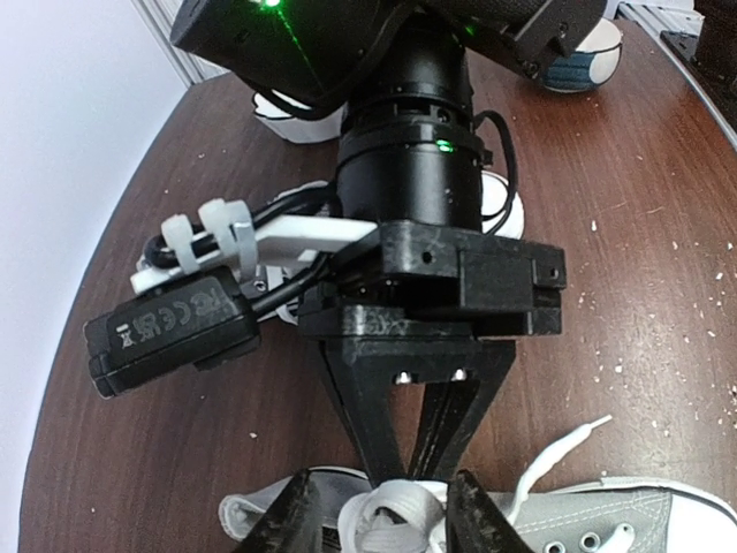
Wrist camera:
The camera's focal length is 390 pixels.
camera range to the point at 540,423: 196 millimetres.
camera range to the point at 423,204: 123 millimetres.
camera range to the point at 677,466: 159 millimetres.
